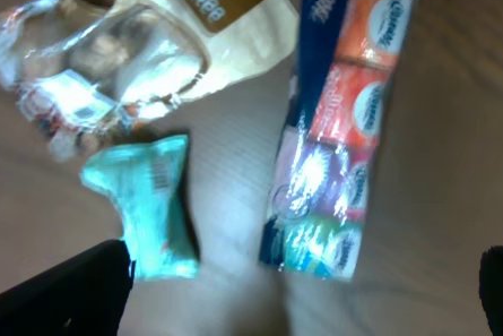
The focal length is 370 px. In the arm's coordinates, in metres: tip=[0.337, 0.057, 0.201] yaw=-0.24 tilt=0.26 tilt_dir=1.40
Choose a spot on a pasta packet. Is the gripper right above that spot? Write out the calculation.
Pasta packet: at (101, 68)
Going straight down, the gripper lands at: (308, 139)
Error right in the image ≈ -0.153 m
Error up in the image ≈ 0.046 m
Image right, in the arm's axes = (cos(yaw), sin(yaw)) = (cos(-0.24), sin(-0.24)) = (0.971, -0.238)
Image up, in the arm's axes = (-sin(yaw), cos(yaw)) = (0.238, 0.971)
Move = error right * image right + error up * image up = -0.153 * (0.971, -0.238) + 0.046 * (0.238, 0.971) = (-0.138, 0.081) m
Target = tip + move = (0.337, 0.057) + (-0.138, 0.081) = (0.199, 0.138) m
Distance to move = sqrt((-0.138)^2 + 0.081^2) = 0.160 m
Lined up (within 0.02 m)? 0.160 >= 0.02, so no
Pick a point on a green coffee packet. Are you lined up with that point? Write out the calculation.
Green coffee packet: at (133, 172)
Going straight down, the gripper lands at: (308, 139)
Error right in the image ≈ -0.137 m
Error up in the image ≈ -0.034 m
Image right, in the arm's axes = (cos(yaw), sin(yaw)) = (cos(-0.24), sin(-0.24)) = (0.971, -0.238)
Image up, in the arm's axes = (-sin(yaw), cos(yaw)) = (0.238, 0.971)
Move = error right * image right + error up * image up = -0.137 * (0.971, -0.238) + (-0.034) * (0.238, 0.971) = (-0.141, 0.000) m
Target = tip + move = (0.337, 0.057) + (-0.141, 0.000) = (0.196, 0.057) m
Distance to move = sqrt((-0.141)^2 + 0.000^2) = 0.141 m
Lined up (within 0.02 m)? 0.141 >= 0.02, so no
